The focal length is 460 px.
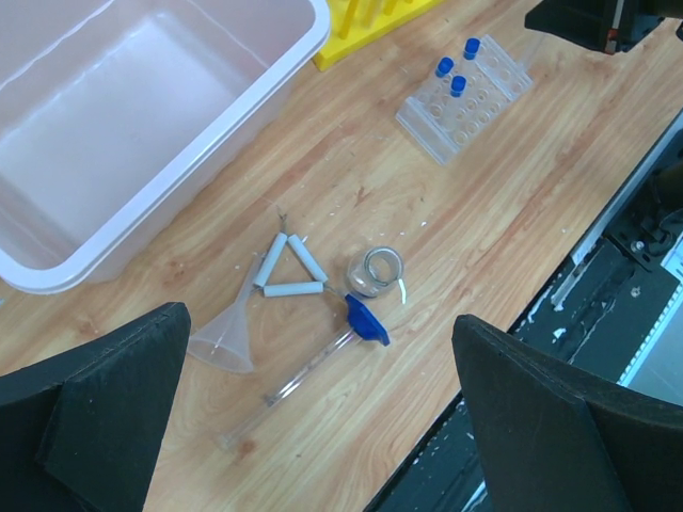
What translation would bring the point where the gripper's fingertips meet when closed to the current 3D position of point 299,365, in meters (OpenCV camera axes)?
(-0.032, 0.081, 0.275)

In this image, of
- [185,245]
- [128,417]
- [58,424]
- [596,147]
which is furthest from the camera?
[596,147]

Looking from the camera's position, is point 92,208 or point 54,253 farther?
point 92,208

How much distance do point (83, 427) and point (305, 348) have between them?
0.349 meters

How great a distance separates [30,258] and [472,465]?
0.410 m

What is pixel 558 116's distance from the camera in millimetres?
549

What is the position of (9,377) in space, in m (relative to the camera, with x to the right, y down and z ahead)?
(-0.064, 0.023, 0.084)

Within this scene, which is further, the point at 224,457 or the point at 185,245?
the point at 185,245

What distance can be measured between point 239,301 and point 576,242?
37.8cm

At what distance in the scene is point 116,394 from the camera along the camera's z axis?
0.097 metres

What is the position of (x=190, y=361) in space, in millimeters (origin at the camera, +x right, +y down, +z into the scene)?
(-135, 93, 403)

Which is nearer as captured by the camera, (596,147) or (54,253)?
(54,253)

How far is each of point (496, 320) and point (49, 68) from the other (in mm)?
487

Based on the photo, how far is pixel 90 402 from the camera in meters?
0.086

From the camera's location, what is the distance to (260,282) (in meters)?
0.423

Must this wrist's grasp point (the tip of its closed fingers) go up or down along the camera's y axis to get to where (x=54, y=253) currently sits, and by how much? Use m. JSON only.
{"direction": "up", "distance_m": 0.022}

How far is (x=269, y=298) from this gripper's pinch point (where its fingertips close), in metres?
0.288

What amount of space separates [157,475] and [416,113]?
0.415 meters

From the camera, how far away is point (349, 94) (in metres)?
0.495

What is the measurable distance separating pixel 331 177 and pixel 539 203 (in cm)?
23.5

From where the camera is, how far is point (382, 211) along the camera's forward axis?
47.4cm

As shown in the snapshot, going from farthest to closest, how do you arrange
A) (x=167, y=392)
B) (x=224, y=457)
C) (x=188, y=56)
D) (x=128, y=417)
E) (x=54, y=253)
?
(x=188, y=56) > (x=224, y=457) > (x=54, y=253) > (x=167, y=392) > (x=128, y=417)

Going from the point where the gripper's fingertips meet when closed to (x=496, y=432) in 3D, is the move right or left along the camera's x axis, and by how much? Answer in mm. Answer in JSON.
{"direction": "right", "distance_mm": 45}

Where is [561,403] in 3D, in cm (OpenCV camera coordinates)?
(3.9, 2.6, 8.3)

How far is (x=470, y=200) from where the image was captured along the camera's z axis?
0.499 m

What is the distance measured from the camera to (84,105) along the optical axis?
42.4 centimetres

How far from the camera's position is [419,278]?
46.8cm
